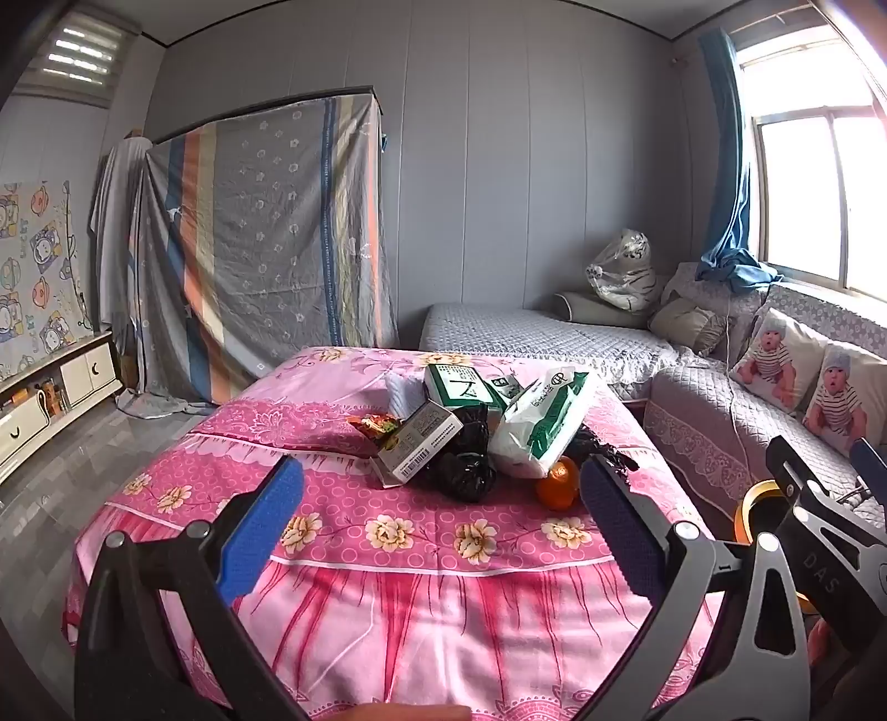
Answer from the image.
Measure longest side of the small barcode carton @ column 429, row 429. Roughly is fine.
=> close to 11 cm
